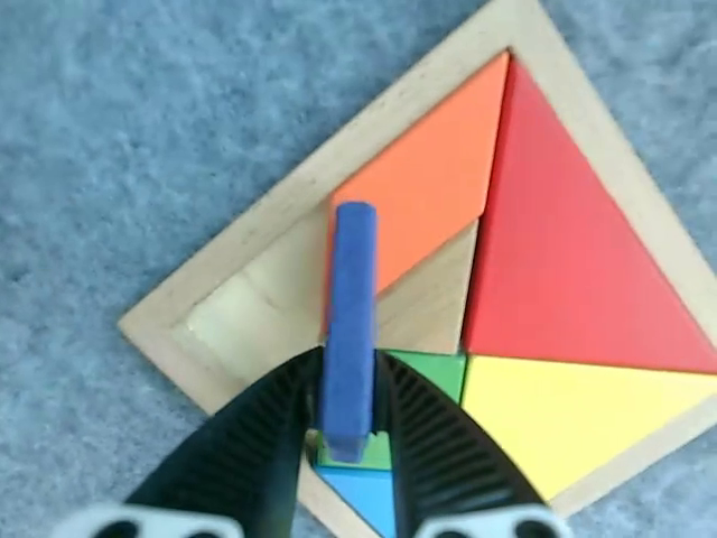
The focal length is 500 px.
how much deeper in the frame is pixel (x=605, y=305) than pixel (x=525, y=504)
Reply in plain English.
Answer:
That's about 1.7 inches.
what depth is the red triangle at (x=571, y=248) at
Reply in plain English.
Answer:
Roughly 4.6 inches from the viewpoint.
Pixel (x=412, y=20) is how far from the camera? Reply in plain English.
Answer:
Maybe 4.4 inches.
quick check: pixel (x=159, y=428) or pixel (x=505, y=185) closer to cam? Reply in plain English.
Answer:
Pixel (x=505, y=185) sits closer.
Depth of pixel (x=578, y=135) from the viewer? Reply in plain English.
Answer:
It's roughly 4.4 inches from the lens.
